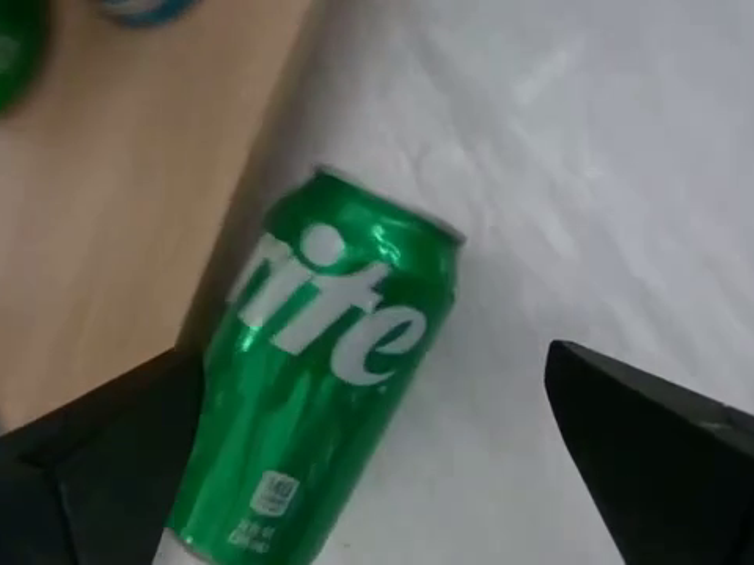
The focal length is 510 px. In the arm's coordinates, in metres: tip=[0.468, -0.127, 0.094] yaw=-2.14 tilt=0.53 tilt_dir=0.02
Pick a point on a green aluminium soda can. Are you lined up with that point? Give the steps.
Green aluminium soda can: pixel (343, 289)
Where the gripper would land: (409, 358)
Error right in the image ≈ -0.014 m
Error up in the image ≈ 0.018 m
Image right, in the arm's axes = (cos(yaw), sin(yaw)) = (cos(-2.14), sin(-2.14)) = (-0.539, -0.842)
Image up, in the arm's axes = (-sin(yaw), cos(yaw)) = (0.842, -0.539)
Move = error right * image right + error up * image up = -0.014 * (-0.539, -0.842) + 0.018 * (0.842, -0.539) = (0.023, 0.002) m
Target = tip + move = (0.468, -0.127) + (0.023, 0.002) = (0.491, -0.125) m
Length of the move = sqrt(0.023^2 + 0.002^2) = 0.023 m
Lined up (within 0.02 m)? 0.023 >= 0.02, so no
